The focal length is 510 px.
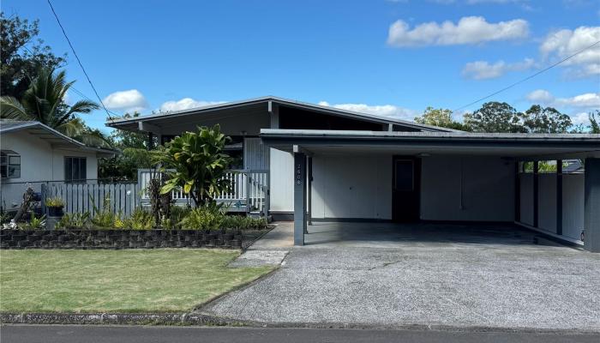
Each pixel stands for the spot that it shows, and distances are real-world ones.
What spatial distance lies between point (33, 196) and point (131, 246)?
425cm

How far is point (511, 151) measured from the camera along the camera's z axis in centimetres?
1187

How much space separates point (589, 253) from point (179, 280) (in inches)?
339

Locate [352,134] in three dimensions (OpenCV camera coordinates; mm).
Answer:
(1113, -787, 10773)

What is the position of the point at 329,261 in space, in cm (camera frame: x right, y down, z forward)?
(58, 175, 997)

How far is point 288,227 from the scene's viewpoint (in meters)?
15.2

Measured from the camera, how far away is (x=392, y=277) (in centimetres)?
856

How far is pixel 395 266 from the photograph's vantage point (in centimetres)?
947

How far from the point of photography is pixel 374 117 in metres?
15.0

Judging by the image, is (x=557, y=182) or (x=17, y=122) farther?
(x=17, y=122)

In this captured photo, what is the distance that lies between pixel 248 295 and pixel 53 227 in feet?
24.6

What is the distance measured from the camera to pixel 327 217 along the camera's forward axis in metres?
17.3

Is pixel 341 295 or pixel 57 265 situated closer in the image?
pixel 341 295

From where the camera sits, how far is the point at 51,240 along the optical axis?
11.7 meters

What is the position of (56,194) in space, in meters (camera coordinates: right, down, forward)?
(-7.05, 0.66, 14.75)

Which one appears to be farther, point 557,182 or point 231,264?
point 557,182

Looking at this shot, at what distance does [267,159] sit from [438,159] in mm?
5702

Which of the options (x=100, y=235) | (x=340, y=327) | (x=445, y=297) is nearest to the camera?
(x=340, y=327)

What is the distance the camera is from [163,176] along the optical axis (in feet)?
44.4

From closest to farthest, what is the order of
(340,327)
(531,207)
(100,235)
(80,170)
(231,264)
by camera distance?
(340,327) → (231,264) → (100,235) → (531,207) → (80,170)

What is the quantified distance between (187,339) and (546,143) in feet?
27.2

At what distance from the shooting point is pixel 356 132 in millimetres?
10727

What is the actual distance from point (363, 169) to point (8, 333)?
12.7m
